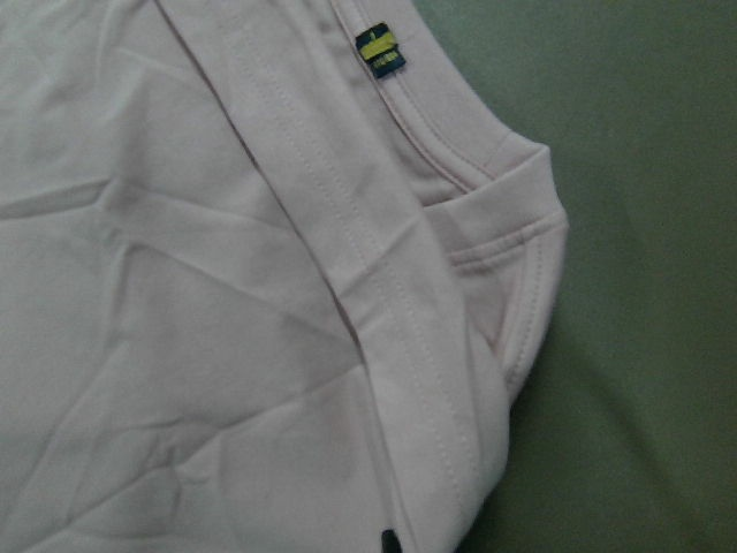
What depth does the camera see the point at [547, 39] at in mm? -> 180 mm
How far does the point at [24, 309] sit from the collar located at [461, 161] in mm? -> 155 mm
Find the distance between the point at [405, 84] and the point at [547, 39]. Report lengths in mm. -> 50 mm
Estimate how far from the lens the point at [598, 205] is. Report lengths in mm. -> 175 mm
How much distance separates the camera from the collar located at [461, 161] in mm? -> 176 mm
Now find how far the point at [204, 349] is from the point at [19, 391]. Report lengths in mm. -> 64 mm
